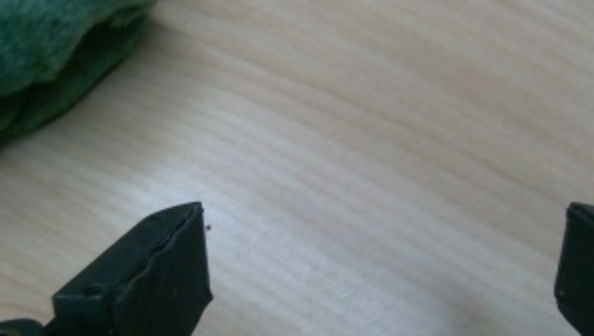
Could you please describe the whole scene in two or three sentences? A fuzzy, dark green item, which looks like plush cloth, is partly visible in the top left corner, resting on a pale wood-grain surface. The black fingers of a gripper show at the lower left and at the right edge, with a mostly empty area between them. Soft light reflects off the surface, and there is a tiny dark speck near the left finger.
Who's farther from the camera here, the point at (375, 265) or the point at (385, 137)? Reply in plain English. The point at (385, 137) is deeper.
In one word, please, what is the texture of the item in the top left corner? Fuzzy
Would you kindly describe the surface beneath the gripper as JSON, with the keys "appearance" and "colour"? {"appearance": "wood grain", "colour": "light beige"}
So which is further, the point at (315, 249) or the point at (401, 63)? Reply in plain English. I think the point at (401, 63).
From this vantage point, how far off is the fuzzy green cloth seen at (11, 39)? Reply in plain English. The camera is 12.4 centimeters from the fuzzy green cloth seen at (11, 39).
